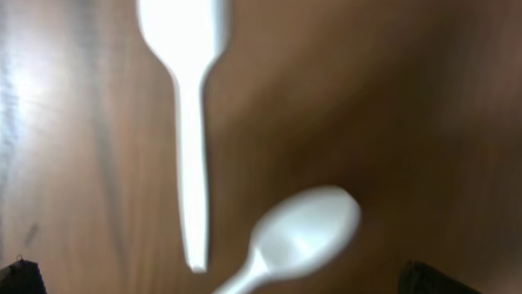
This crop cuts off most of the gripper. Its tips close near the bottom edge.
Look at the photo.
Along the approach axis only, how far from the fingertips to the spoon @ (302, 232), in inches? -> 3.8 inches
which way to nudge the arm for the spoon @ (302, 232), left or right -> Right
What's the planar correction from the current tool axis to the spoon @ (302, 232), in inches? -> Right 1.9 inches and down 2.4 inches
